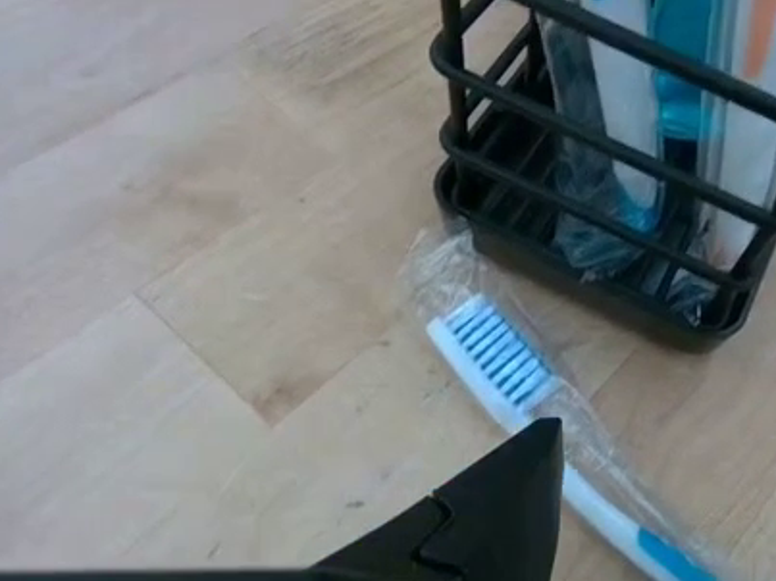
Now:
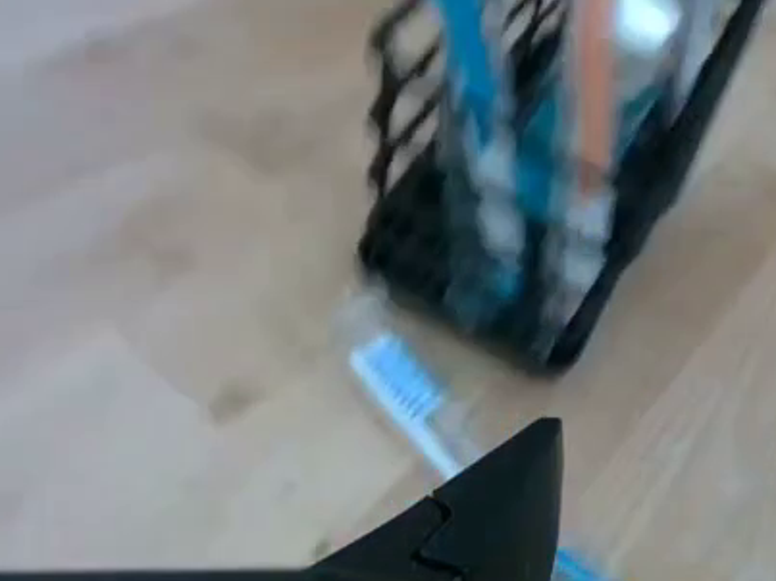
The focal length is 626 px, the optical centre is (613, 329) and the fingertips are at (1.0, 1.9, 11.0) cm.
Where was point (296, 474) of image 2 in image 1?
[368, 478]
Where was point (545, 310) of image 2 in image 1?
[699, 249]
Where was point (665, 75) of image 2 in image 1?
out of view
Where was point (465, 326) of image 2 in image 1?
[581, 274]
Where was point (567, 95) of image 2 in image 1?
out of view
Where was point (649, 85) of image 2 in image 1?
out of view
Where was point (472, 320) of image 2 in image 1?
[591, 267]
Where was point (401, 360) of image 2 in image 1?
[496, 330]
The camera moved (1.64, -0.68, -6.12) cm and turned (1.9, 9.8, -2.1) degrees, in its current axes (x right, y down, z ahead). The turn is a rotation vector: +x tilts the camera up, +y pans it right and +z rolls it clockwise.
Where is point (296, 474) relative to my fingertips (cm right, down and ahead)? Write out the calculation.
Match in image 1: (368, 478)
Lens distortion: small
With the camera's turn undone = (368, 478) rotated by (-1.9, -9.8, 2.1) degrees = (225, 503)
Parallax in x = 225 - 296 = -71 px
Pixels from centre = 225 - 613 = -388 px
Depth = (focal length * move right - pixels from centre * move ahead) / parallax = (626 * 1.64 - (-388) * (-6.12)) / (-71) = (1026.64 - 2374.56) / (-71) = -1347.92 / (-71) = 19.0 cm
Right of the camera = (x - centre x) * depth / focal length = (296 - 613) * 19.0 / 626 = -9.6 cm
Down from the camera = (y - centre y) * depth / focal length = (474 - 329) * 19.0 / 626 = 4.4 cm
From the fingertips = (right, down, depth) - fingertips = (-9.6, 4.4, 19.0) - (1.0, 1.9, 11.0) = (-10.6, 2.5, 8.0) cm
Would closing now pinch that exact spot? no
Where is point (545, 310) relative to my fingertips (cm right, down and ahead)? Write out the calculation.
Match in image 1: (699, 249)
Lens distortion: small
With the camera's turn undone = (699, 249) rotated by (-1.9, -9.8, 2.1) degrees = (594, 272)
Parallax in x = 594 - 545 = 49 px
Pixels from centre = 594 - 613 = -19 px
Depth = (focal length * move right - pixels from centre * move ahead) / parallax = (626 * 1.64 - (-19) * (-6.12)) / 49 = (1026.64 - 116.28) / 49 = 910.36 / 49 = 18.6 cm
Right of the camera = (x - centre x) * depth / focal length = (545 - 613) * 18.6 / 626 = -2.0 cm
Down from the camera = (y - centre y) * depth / focal length = (310 - 329) * 18.6 / 626 = -0.6 cm
From the fingertips = (right, down, depth) - fingertips = (-2.0, -0.6, 18.6) - (1.0, 1.9, 11.0) = (-3.0, -2.5, 7.6) cm
Would closing now pinch that exact spot? no
